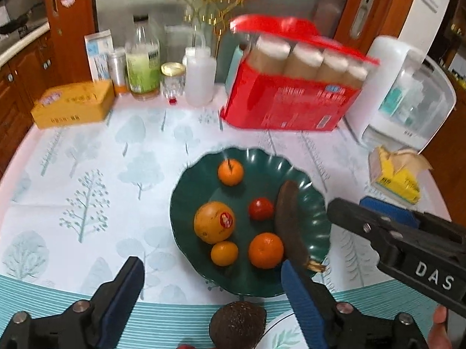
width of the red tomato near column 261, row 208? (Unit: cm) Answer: 3.7 centimeters.
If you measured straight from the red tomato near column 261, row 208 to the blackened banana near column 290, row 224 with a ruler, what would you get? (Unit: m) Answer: 0.047 meters.
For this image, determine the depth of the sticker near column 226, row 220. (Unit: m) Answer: 0.274 meters.
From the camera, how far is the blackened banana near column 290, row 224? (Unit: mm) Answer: 299 millimeters.
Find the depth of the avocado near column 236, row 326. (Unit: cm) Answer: 20.8 centimeters.
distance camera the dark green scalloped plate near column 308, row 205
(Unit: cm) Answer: 34.3 centimeters.
